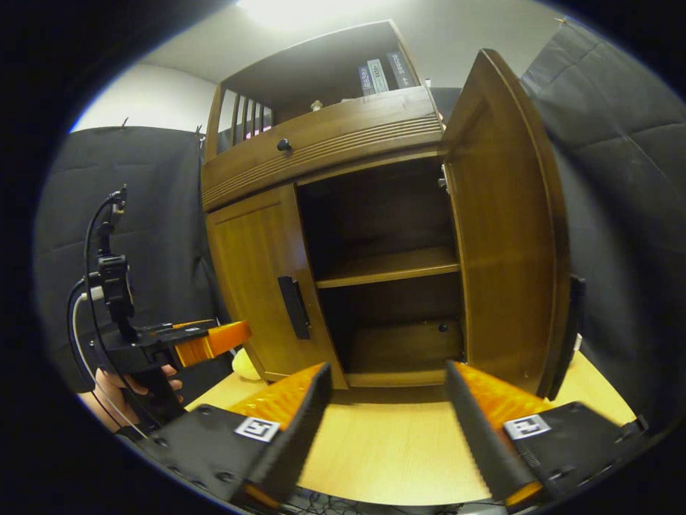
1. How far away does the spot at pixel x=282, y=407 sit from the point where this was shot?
Its depth is about 3.6 in.
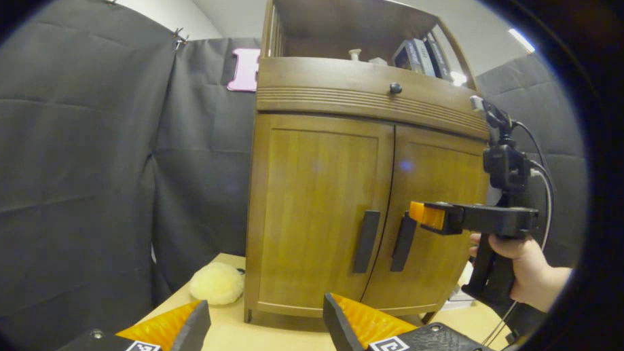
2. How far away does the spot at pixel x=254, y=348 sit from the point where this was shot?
Its depth is about 14.9 in.
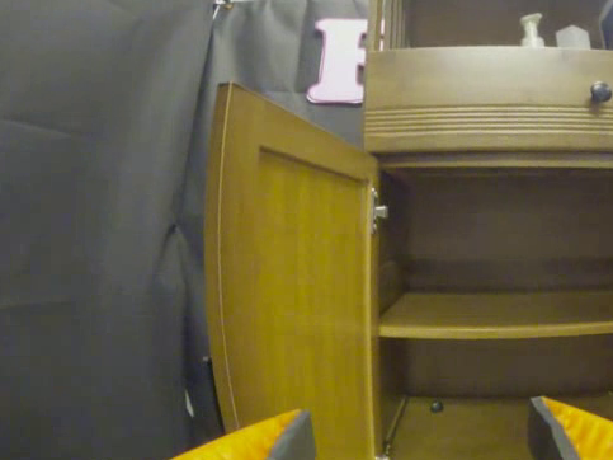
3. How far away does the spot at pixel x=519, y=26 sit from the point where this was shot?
Its depth is about 30.2 in.
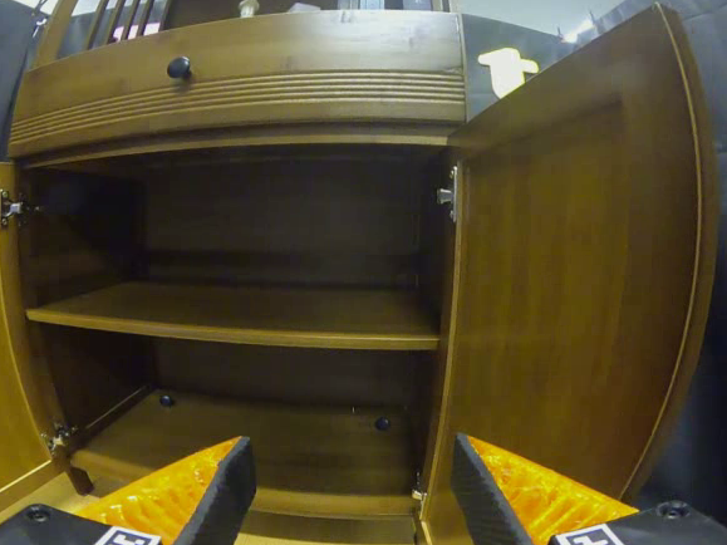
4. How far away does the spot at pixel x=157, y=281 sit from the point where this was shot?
Its depth is about 25.3 in.
